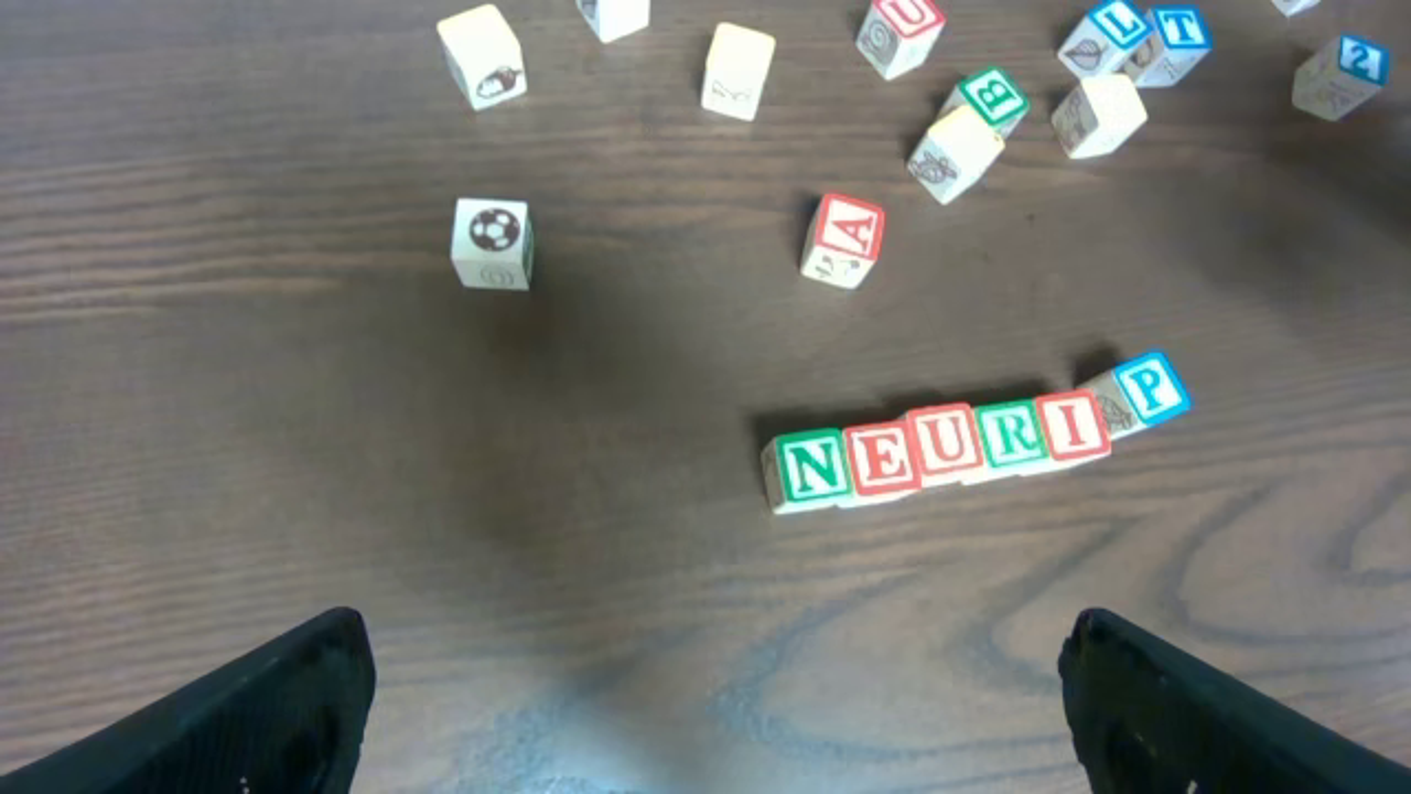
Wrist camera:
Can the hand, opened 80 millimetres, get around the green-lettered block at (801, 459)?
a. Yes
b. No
a.
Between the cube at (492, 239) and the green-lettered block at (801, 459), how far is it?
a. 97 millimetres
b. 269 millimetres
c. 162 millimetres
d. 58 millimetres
c.
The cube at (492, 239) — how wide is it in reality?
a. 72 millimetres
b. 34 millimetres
b.
